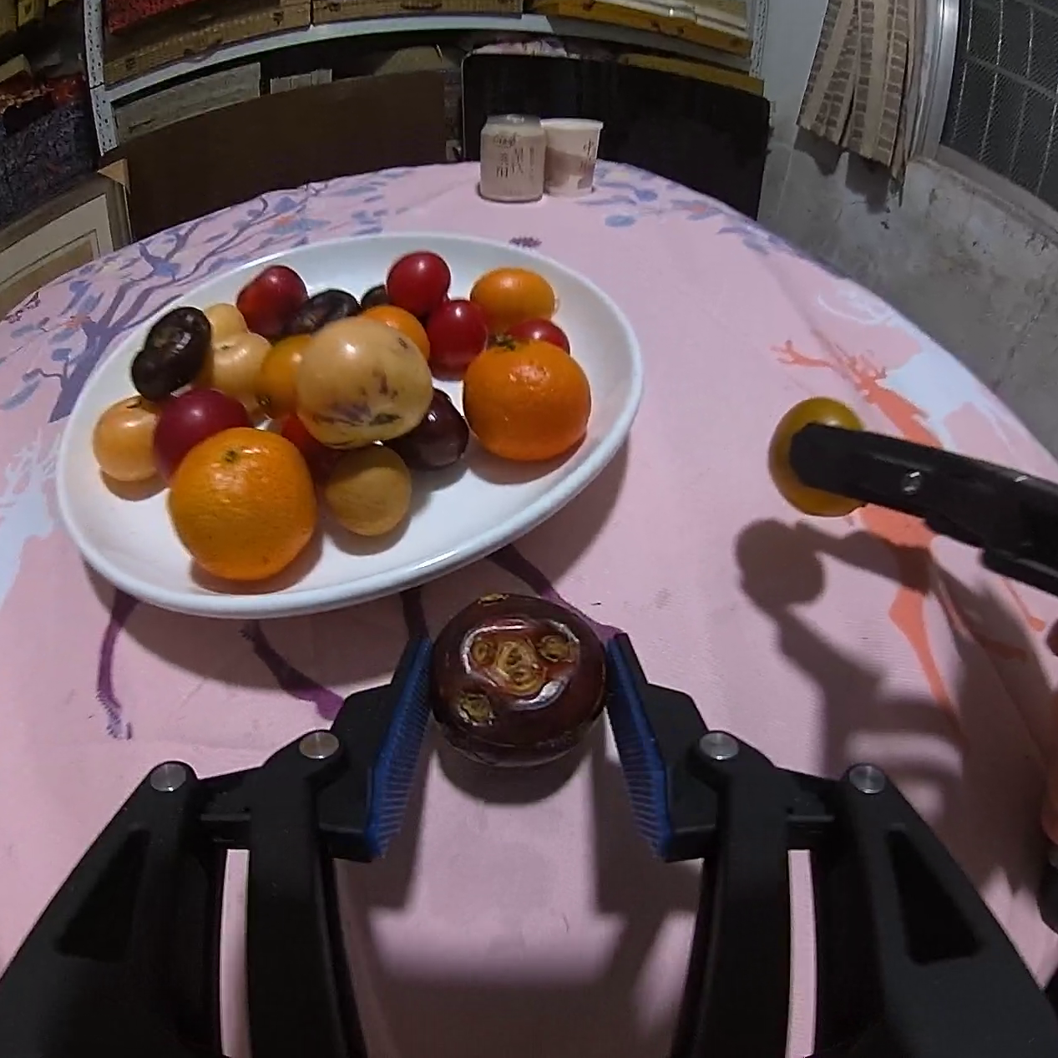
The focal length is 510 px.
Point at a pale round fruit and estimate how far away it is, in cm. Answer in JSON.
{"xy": [368, 490], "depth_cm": 15.1}
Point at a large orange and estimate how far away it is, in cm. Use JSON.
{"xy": [243, 494], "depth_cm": 12.6}
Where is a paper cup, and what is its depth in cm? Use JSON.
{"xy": [573, 139], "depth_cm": 41.4}
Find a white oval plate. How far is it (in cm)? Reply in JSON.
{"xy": [484, 502], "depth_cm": 17.5}
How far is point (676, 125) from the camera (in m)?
1.106
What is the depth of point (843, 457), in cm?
11.6
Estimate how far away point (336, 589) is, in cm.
11.7
